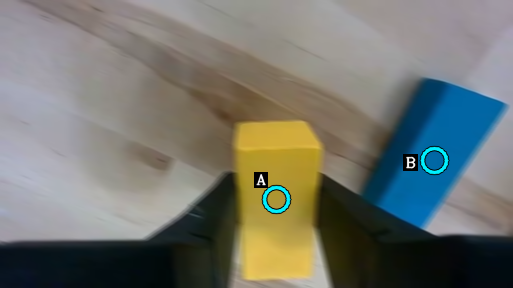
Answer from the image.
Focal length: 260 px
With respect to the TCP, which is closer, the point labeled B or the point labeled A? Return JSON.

{"answer": "point labeled A"}

